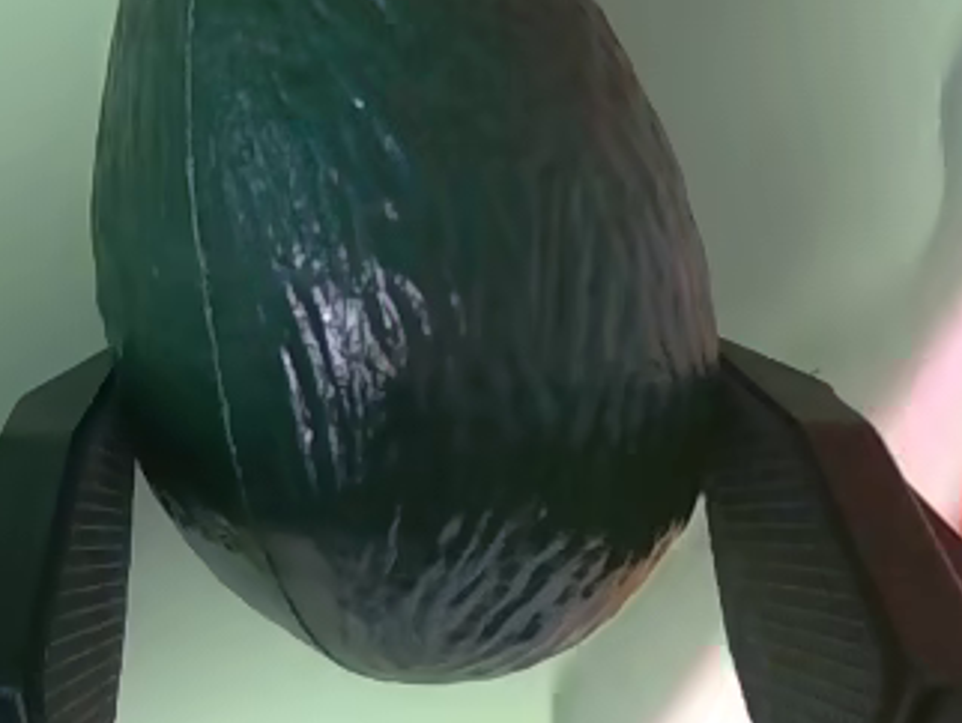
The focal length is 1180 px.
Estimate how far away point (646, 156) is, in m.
0.106
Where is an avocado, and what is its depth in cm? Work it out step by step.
Pixel: (407, 312)
Opposite edges: (103, 316), (628, 64)
Span in pixels = sqrt((628 - 103)^2 + (316 - 64)^2) = 582 px
Actual span: about 5.5 cm
Depth = focal length * actual span / span in pixels = 1180 * 5.5 / 582 = 11.2 cm
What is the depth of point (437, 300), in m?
0.102
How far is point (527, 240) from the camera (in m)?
0.102
